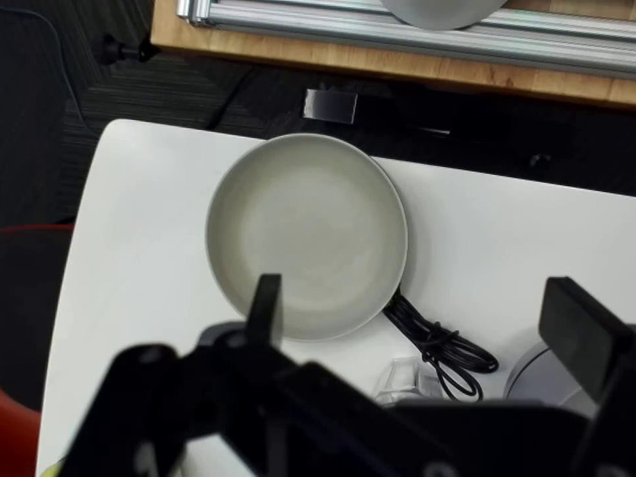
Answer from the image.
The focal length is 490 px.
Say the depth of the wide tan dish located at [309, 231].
0.549 metres

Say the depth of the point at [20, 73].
1.563 metres

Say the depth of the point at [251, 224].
0.558 metres

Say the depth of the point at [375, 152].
1.285 metres

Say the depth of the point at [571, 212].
0.492 metres

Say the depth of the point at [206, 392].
0.113 metres

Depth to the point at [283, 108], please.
1.360 metres

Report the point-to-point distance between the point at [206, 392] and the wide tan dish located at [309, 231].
0.438 metres

